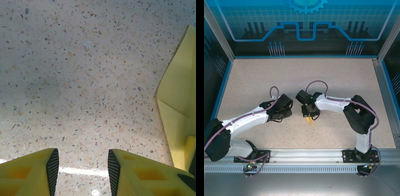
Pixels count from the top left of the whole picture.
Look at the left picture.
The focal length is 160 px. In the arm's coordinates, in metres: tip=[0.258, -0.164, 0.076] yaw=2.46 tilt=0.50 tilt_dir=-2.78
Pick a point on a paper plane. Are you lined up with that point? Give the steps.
Paper plane: pixel (191, 81)
Spot straight below the gripper: (65, 129)
Offset right in the image ~ 0.152 m
Offset up in the image ~ 0.050 m
Image right, in the arm's axes = (cos(yaw), sin(yaw)) = (cos(2.46), sin(2.46)) = (-0.777, 0.630)
Image up, in the arm's axes = (-sin(yaw), cos(yaw)) = (-0.630, -0.777)
Move = offset right * image right + offset up * image up = 0.152 * (-0.777, 0.630) + 0.050 * (-0.630, -0.777) = (-0.150, 0.057) m
New position = tip + move = (0.258, -0.164) + (-0.150, 0.057) = (0.108, -0.107) m
Distance to move = sqrt((-0.150)**2 + 0.057**2) = 0.160 m
Lined up (within 0.02 m)? 0.160 >= 0.02, so no
